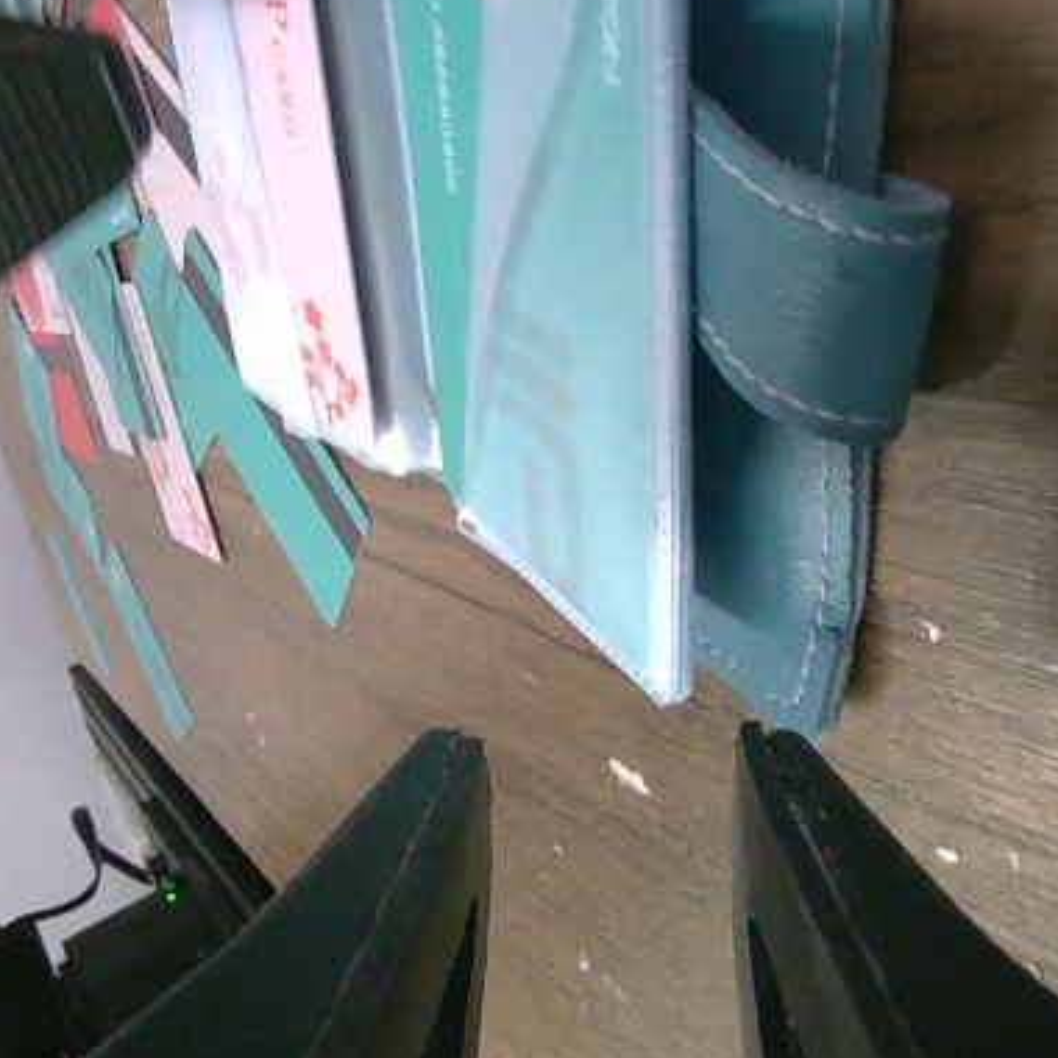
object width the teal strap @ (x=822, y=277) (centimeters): 2.1
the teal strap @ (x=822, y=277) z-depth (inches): 3.4
